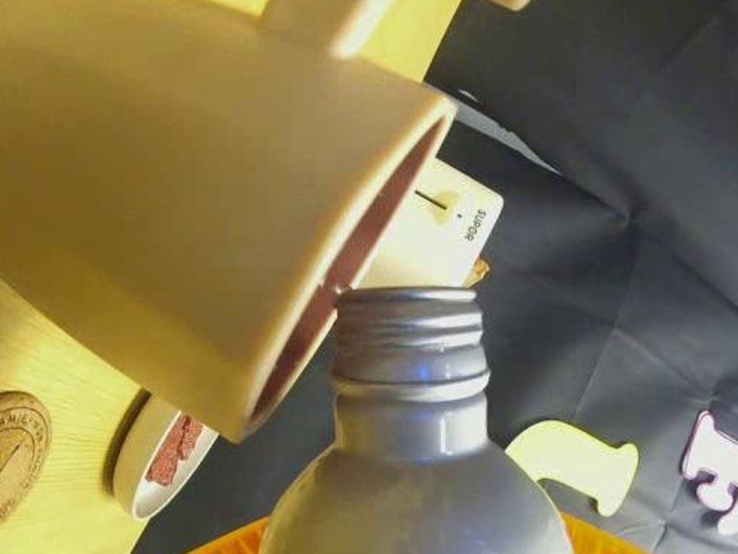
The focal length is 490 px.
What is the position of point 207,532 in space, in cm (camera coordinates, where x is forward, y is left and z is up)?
(57.6, 24.3, -40.5)

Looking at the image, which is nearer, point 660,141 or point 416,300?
point 416,300

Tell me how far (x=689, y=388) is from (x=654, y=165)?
59.4 centimetres

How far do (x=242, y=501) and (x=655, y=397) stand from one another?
0.84 meters

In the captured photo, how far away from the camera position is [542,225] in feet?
3.16

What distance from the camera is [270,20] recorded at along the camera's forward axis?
0.07m

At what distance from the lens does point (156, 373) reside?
2.80 inches

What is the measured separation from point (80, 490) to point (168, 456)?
0.356 ft

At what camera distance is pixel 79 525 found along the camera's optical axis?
0.946ft

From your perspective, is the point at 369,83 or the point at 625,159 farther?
the point at 625,159

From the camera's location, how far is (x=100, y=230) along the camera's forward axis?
0.06m

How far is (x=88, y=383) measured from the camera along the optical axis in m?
0.24

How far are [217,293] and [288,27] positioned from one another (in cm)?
5.1

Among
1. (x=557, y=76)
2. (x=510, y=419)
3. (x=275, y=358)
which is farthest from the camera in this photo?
(x=557, y=76)

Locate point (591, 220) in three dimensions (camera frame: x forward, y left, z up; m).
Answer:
(1.016, -0.498, 0.156)

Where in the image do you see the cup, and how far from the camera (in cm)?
(158, 201), 6.2 cm

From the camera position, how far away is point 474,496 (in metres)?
0.07

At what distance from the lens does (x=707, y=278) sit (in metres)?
1.06
